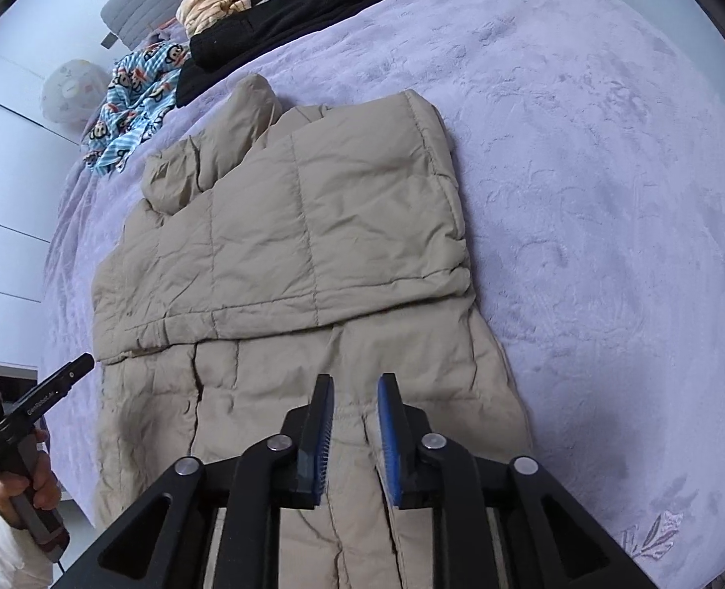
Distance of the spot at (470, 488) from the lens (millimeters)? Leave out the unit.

56

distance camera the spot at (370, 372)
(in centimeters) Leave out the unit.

17.6

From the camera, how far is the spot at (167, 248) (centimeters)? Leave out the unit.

26.5

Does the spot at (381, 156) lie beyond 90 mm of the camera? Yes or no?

Yes

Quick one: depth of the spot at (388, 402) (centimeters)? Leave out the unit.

9.7

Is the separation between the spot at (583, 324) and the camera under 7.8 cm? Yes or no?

No

